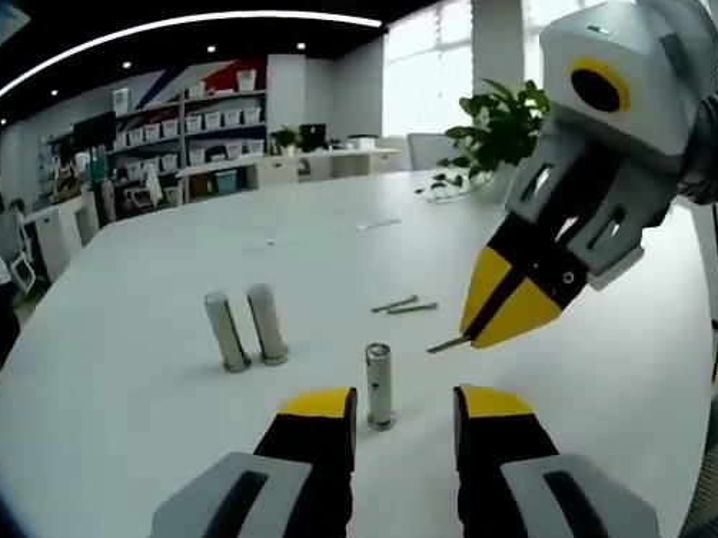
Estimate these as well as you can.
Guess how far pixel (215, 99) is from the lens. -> around 4.13 m
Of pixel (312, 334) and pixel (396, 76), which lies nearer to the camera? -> pixel (312, 334)
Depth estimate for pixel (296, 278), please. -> around 0.38 m
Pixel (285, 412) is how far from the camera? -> around 0.09 m
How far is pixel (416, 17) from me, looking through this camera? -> around 3.09 m
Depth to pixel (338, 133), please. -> around 5.58 m
